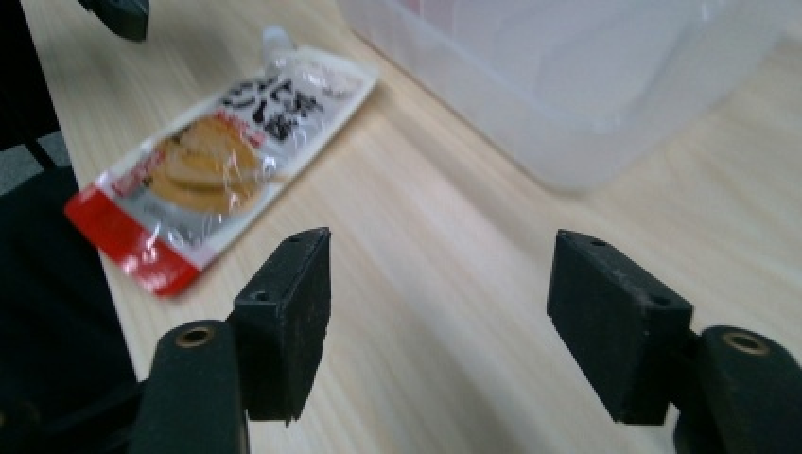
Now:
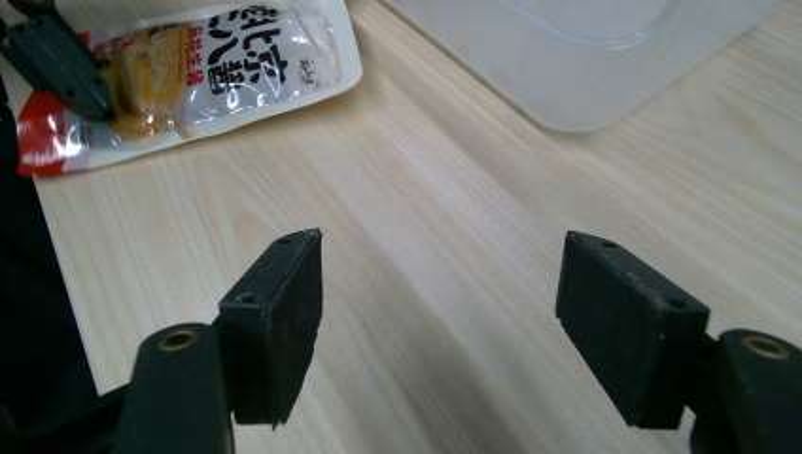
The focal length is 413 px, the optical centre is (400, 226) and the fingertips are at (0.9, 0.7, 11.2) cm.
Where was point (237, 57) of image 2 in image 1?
[277, 109]
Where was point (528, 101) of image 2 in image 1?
[529, 161]
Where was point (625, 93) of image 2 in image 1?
[612, 159]
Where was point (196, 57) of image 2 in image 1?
[243, 125]
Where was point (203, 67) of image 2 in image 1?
[256, 128]
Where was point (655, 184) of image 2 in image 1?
[643, 236]
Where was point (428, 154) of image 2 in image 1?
[440, 207]
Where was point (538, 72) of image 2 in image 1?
[536, 140]
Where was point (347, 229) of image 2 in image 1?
[366, 271]
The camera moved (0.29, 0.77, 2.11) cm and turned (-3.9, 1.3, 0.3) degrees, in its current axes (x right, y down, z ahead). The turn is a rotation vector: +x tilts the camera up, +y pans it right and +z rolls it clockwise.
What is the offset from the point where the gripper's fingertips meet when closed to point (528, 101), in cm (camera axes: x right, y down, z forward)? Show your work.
In image 1: (529, 161)
Lens distortion: small
With the camera's turn undone = (529, 161) rotated by (3.9, -1.3, -0.3) degrees = (520, 132)
Parallax in y = 132 - 101 = 31 px
Pixels from centre = 132 - 226 = -94 px
Depth = (focal length * move down - pixels from centre * move ahead) / parallax = (413 * 0.77 - (-94) * 2.11) / 31 = (318.01 - (-198.34)) / 31 = 516.35 / 31 = 16.7 cm
Right of the camera = (x - centre x) * depth / focal length = (528 - 400) * 16.7 / 413 = 5.2 cm
Down from the camera = (y - centre y) * depth / focal length = (101 - 226) * 16.7 / 413 = -5.1 cm
From the fingertips = (right, down, depth) - fingertips = (5.2, -5.1, 16.7) - (0.9, 0.7, 11.2) = (4.3, -5.8, 5.5) cm
Between the fingers? no
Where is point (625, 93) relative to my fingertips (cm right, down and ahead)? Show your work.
In image 1: (612, 159)
Lens distortion: small
With the camera's turn undone = (612, 159) rotated by (3.9, -1.3, -0.3) degrees = (603, 130)
Parallax in y = 130 - 93 = 37 px
Pixels from centre = 130 - 226 = -96 px
Depth = (focal length * move down - pixels from centre * move ahead) / parallax = (413 * 0.77 - (-96) * 2.11) / 37 = (318.01 - (-202.56)) / 37 = 520.57 / 37 = 14.1 cm
Right of the camera = (x - centre x) * depth / focal length = (625 - 400) * 14.1 / 413 = 7.7 cm
Down from the camera = (y - centre y) * depth / focal length = (93 - 226) * 14.1 / 413 = -4.5 cm
From the fingertips = (right, down, depth) - fingertips = (7.7, -4.5, 14.1) - (0.9, 0.7, 11.2) = (6.8, -5.2, 2.9) cm
Between the fingers? no
